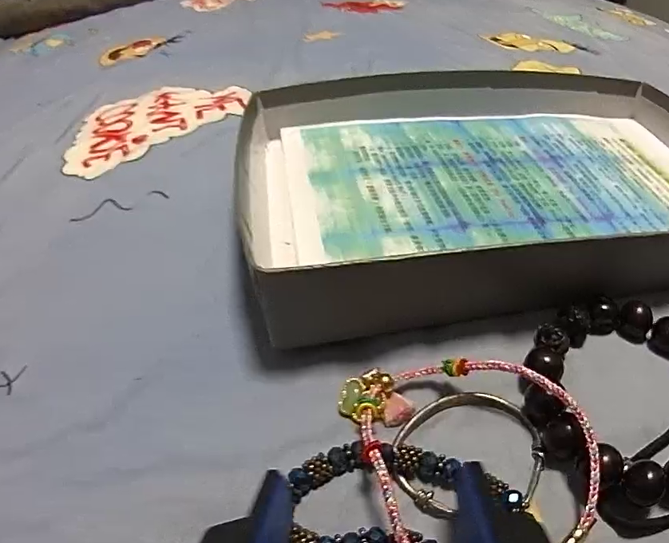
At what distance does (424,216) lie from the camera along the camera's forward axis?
0.23m

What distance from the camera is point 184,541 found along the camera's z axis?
0.12 meters

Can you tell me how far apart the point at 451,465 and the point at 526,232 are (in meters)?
0.13

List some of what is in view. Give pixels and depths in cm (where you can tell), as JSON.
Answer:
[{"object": "printed blue-green sheet", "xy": [496, 175], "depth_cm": 26.1}, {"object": "pink woven cord bracelet", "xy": [592, 463]}, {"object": "black elastic band", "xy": [655, 525]}, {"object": "dark blue beaded bracelet", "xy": [367, 538]}, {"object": "grey tray", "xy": [322, 304], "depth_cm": 16.0}, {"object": "blue cartoon-print bedspread", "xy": [71, 343], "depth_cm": 18.5}]

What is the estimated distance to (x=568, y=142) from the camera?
292 mm

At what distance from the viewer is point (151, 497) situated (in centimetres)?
12.9

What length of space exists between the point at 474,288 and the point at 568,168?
6.09 inches

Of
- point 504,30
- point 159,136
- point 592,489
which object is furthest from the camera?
point 504,30

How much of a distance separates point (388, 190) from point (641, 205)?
144 mm

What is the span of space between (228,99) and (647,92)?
0.33m

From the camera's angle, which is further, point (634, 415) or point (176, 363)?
point (176, 363)

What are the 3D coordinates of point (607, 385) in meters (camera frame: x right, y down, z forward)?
(0.096, 0.037, 0.150)

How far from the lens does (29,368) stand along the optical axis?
174mm

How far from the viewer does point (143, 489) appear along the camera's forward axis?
0.434ft

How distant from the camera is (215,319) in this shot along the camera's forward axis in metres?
0.19

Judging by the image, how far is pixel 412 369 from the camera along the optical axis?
16.4cm

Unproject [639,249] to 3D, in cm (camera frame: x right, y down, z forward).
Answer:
(11.5, -1.3, 16.1)
